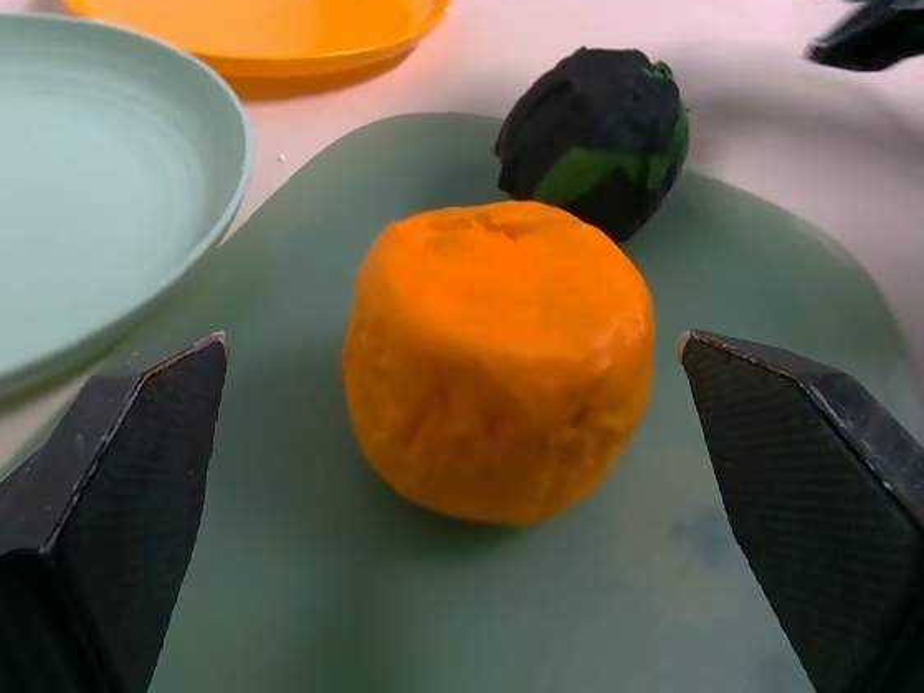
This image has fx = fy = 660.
What distance is the orange toy food from the camera at?
a) 33.7 cm
b) 19.5 cm
c) 11.2 cm
c) 11.2 cm
How much is the width of the orange toy food?
a) 6.1 cm
b) 3.4 cm
a) 6.1 cm
